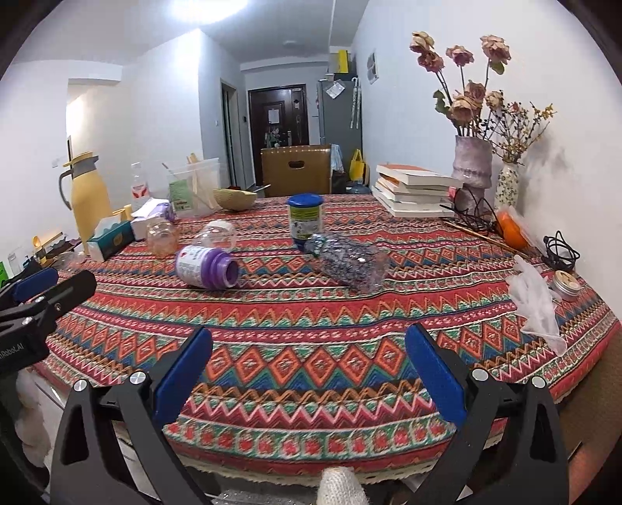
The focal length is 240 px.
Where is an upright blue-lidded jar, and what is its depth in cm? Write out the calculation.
Position in the image: (305, 220)
Edge pixels: (289, 223), (322, 219)
Size in the image = √((322 - 289)² + (223 - 219)²) = 33 px
True size ≈ 5.6 cm
Depth = focal length · true size / size in the image = 240 · 5.6 / 33 = 40.7 cm
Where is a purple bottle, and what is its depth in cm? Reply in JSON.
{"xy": [206, 270], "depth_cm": 31.0}
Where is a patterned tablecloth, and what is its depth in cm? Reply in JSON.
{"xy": [311, 311], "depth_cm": 29.5}
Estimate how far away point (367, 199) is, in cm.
75.3
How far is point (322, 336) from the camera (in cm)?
25.5
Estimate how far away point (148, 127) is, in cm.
216.7
